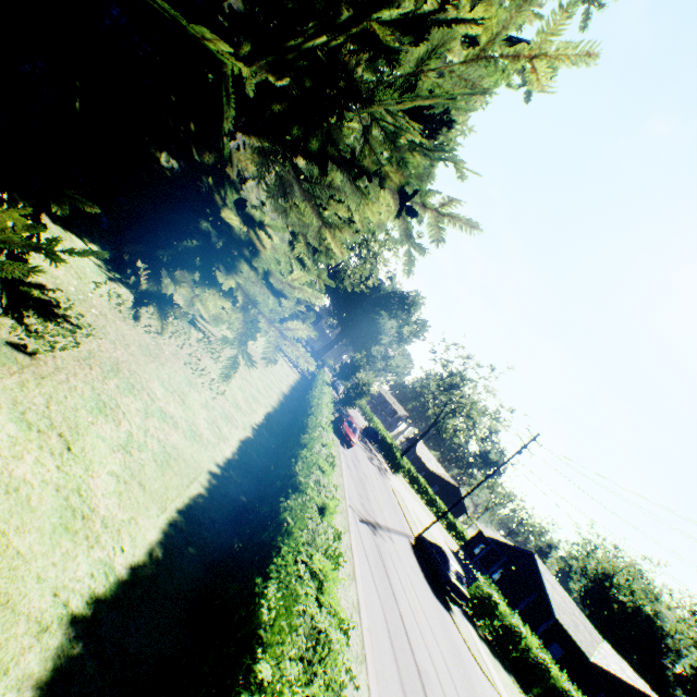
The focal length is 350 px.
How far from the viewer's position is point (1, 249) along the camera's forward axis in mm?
4543

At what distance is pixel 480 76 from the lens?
3.68m

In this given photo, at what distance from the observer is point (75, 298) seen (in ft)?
25.8

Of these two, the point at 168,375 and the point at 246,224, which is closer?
the point at 246,224

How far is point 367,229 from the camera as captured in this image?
1600cm

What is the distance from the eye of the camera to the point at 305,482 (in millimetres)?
6887

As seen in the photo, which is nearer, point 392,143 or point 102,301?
point 392,143

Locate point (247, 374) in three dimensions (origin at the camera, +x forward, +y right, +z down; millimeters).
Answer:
(16547, -4783, 1215)

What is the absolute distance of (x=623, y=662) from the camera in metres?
29.7

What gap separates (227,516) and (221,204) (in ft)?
19.4

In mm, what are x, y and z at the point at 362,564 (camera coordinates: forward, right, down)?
(12000, 469, 7444)

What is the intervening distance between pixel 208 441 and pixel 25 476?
179 inches

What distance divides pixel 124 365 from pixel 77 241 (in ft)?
17.1

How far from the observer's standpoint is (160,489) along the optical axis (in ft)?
19.5

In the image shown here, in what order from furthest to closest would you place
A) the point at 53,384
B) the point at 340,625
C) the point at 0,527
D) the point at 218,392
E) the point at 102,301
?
the point at 218,392 → the point at 102,301 → the point at 53,384 → the point at 340,625 → the point at 0,527

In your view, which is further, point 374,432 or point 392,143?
point 374,432

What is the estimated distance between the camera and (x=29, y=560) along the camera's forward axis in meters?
3.57

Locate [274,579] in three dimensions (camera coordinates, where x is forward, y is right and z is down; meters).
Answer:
(4.06, -0.86, 2.70)

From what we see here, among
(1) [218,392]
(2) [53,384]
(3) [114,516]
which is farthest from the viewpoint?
(1) [218,392]

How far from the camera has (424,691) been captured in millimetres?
9320

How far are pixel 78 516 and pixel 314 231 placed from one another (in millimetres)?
4988

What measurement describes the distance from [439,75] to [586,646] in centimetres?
3917

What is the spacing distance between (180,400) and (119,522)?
431 centimetres
